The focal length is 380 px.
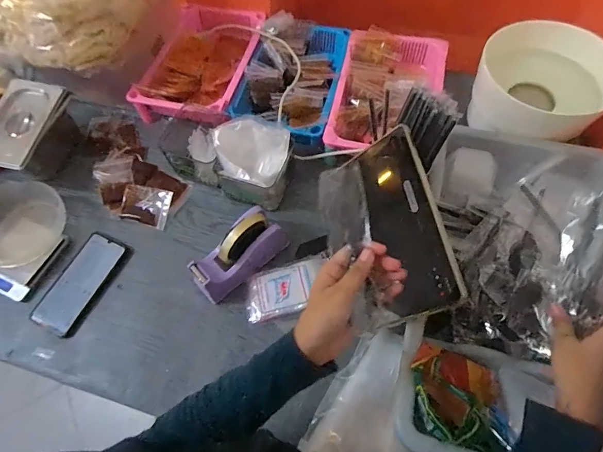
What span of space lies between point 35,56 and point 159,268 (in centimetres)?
45.0

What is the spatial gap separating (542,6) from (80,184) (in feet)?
3.482

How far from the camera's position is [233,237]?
0.548 meters

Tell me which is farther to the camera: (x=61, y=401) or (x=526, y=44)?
(x=61, y=401)

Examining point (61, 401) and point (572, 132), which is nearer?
point (572, 132)

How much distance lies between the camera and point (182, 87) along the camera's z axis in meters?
0.779

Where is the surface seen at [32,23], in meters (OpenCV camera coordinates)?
(-0.444, -0.335, 0.624)

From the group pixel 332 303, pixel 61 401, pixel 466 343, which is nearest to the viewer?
pixel 332 303

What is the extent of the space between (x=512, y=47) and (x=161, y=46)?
2.280 feet

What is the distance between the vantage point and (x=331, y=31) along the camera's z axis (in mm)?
808

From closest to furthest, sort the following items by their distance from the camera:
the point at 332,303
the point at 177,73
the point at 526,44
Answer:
the point at 332,303 → the point at 526,44 → the point at 177,73

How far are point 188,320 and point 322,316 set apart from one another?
35.3cm

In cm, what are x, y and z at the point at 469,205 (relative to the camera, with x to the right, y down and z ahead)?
(25.5, -3.1, 57.4)

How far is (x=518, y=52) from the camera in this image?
0.672 metres

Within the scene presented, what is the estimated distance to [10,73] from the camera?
74.9 cm

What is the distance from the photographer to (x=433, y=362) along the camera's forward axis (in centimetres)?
44.1

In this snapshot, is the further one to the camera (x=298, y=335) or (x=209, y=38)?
(x=209, y=38)

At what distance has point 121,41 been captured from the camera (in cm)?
69.0

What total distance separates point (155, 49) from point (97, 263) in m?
0.482

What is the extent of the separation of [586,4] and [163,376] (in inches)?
43.58

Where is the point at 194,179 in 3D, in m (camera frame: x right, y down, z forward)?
(-0.204, -0.088, 0.716)

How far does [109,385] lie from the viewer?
0.578 meters

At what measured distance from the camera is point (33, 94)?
2.299ft
